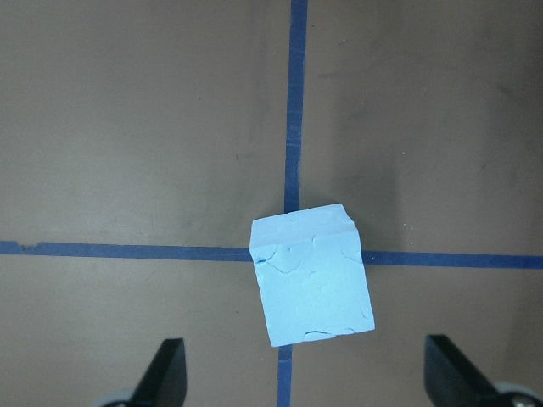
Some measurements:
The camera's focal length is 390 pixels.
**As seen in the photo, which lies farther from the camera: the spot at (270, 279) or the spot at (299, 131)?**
The spot at (299, 131)

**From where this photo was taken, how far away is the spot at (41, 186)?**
Approximately 26.3 cm

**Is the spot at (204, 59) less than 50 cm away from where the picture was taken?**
Yes

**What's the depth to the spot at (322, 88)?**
Approximately 24.5 cm

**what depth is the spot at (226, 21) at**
Approximately 23.6 cm

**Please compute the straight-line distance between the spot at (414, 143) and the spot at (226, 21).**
Approximately 13.9 cm

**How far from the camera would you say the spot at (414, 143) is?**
Approximately 25.3 cm

